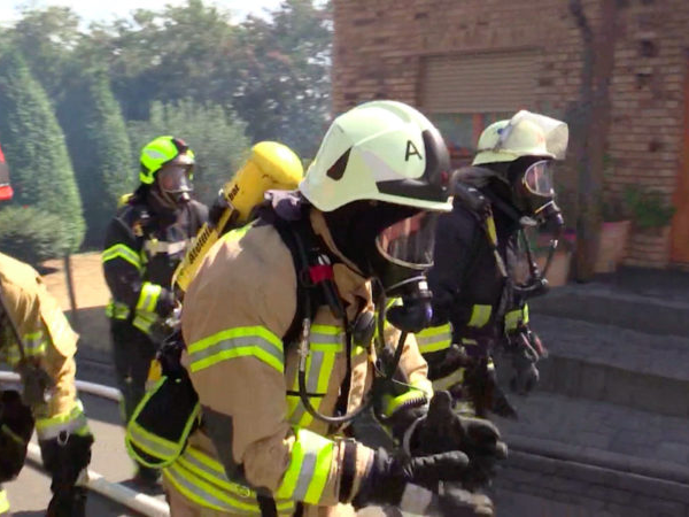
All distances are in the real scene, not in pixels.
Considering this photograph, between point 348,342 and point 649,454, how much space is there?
13.2 ft

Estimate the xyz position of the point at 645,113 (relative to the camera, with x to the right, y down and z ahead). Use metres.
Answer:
(3.04, -1.47, 8.74)

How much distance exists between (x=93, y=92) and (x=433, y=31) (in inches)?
318

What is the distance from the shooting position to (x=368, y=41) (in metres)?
11.1

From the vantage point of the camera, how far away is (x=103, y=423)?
6.42 m

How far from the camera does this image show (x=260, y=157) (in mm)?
3742

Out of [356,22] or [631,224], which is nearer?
[631,224]

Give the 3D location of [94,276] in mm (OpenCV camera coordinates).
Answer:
(-3646, 260, 12227)

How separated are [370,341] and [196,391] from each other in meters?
0.51

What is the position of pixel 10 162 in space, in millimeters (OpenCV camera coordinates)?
(-5127, -1475, 12808)

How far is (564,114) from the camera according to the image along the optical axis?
8775mm

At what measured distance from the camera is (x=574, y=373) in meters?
6.89

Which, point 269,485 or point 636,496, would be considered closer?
point 269,485

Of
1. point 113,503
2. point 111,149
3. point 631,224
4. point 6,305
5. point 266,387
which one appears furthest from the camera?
point 111,149

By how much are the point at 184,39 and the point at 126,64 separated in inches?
64.6

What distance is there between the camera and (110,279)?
16.0 ft

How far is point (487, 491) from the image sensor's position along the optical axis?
504cm

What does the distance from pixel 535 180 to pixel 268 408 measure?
2634mm

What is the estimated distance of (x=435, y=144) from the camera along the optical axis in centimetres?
227

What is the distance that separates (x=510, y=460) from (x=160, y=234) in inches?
107

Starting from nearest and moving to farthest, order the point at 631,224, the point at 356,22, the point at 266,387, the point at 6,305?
the point at 266,387, the point at 6,305, the point at 631,224, the point at 356,22

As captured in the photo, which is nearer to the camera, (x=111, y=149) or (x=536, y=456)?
(x=536, y=456)

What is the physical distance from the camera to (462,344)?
4.29 m
